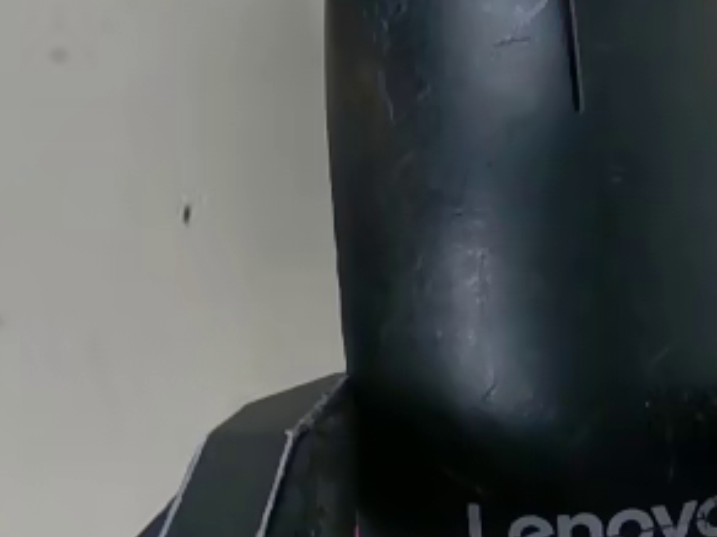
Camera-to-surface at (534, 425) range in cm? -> ~8.4 cm
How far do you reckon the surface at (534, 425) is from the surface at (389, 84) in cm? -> ~3.8 cm
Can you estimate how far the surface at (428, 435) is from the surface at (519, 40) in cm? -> ~3.9 cm
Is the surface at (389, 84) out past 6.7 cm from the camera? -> yes
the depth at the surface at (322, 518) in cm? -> ~8.1 cm
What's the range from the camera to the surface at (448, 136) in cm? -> ~9.4 cm
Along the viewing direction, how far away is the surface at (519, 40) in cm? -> ~9.3 cm
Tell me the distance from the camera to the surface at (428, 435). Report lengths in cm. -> ~8.9 cm
